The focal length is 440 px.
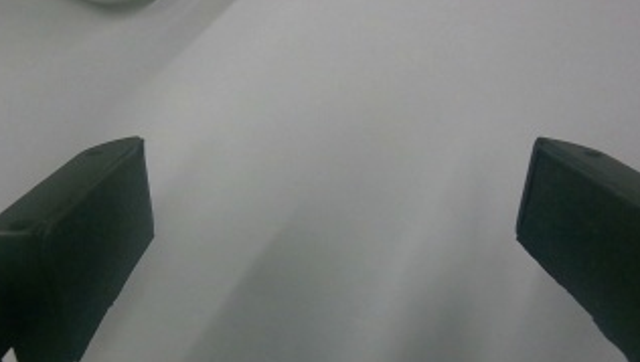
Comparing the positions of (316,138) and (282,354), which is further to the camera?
(316,138)

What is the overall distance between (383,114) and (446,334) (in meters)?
0.073

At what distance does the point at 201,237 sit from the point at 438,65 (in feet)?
0.342

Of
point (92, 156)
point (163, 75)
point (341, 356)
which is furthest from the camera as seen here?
point (163, 75)

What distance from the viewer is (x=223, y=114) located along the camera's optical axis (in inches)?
6.03

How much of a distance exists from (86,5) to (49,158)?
0.083 metres

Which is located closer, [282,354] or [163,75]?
[282,354]

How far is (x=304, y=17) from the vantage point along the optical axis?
17.8 cm

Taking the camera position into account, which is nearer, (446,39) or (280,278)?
(280,278)

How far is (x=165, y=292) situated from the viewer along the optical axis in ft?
0.397

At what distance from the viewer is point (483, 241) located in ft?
0.417

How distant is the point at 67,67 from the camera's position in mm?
168

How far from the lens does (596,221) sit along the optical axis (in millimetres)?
72

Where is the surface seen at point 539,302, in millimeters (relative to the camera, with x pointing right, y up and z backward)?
(58, -32, -118)

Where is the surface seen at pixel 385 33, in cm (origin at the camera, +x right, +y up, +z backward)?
(2.6, 5.8, -17.2)

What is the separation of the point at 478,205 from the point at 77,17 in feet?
0.585

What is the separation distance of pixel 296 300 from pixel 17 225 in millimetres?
72

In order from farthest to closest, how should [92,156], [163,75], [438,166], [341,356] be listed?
[163,75] > [438,166] > [341,356] > [92,156]

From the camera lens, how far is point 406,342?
11.3 centimetres

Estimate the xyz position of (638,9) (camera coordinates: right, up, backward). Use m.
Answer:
(0.127, 0.068, -0.176)

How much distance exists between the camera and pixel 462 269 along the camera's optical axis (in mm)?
123

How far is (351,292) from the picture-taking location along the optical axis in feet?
0.394

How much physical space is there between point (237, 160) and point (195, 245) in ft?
0.103
